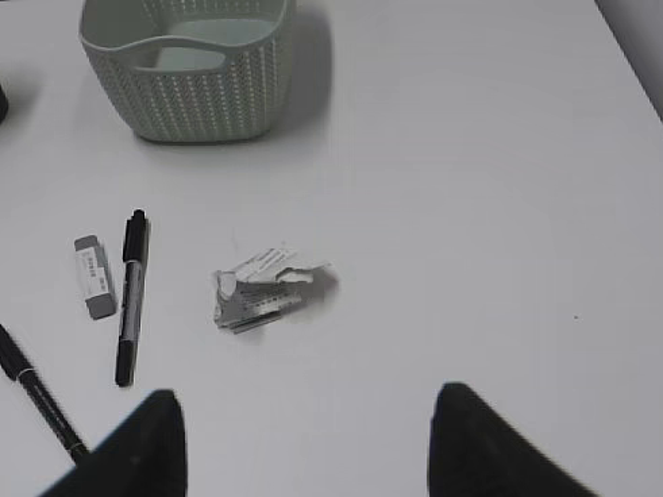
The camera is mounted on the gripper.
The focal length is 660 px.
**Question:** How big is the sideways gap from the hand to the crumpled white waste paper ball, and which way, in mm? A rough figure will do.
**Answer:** left 23

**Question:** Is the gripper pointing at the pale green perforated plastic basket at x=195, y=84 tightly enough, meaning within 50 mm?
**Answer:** No.

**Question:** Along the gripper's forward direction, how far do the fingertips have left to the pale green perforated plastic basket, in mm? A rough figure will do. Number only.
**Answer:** 382

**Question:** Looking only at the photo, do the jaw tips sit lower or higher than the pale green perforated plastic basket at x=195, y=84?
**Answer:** Lower.

